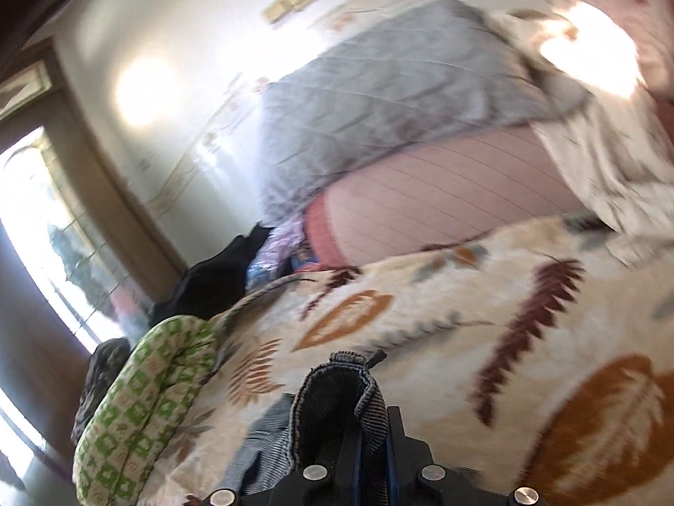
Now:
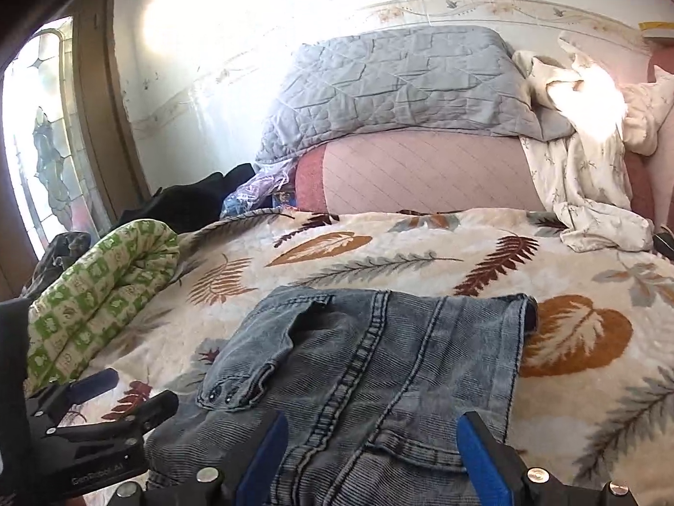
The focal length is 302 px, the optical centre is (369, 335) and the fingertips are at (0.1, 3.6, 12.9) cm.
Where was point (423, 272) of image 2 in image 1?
[445, 351]
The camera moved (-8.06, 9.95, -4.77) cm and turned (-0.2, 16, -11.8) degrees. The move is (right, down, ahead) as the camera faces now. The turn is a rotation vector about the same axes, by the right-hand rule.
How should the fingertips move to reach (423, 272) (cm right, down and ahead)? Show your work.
Match in image 1: (445, 351)
Lens distortion: small
Without the rotation = (445, 351) rotated by (0.2, -16, 11.8) degrees = (355, 356)
Parallax in y = 356 - 272 = 84 px
Pixels from centre = 356 - 335 = 21 px
Depth = (focal length * move down - pixels from centre * move ahead) / parallax = (302 * 9.95 - 21 * (-4.77)) / 84 = (3004.9 - (-100.17)) / 84 = 3105.07 / 84 = 37.0 cm
Right of the camera: about 6.8 cm
Down from the camera: about -7.8 cm
Offset = (right, down, depth) - fingertips = (6.8, -7.8, 37.0) - (0.1, 3.6, 12.9) = (6.7, -11.4, 24.1) cm
Between the fingers? no
